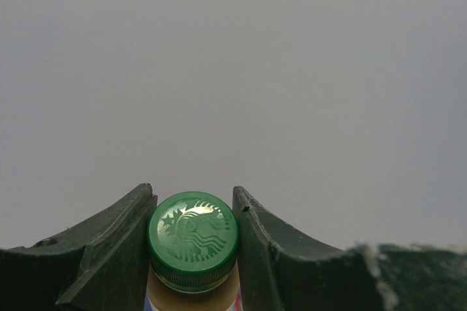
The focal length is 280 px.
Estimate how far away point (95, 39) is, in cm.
31.7
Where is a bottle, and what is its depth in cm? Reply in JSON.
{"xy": [192, 225], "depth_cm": 11.3}
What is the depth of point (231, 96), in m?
0.367
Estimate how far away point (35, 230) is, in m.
0.334
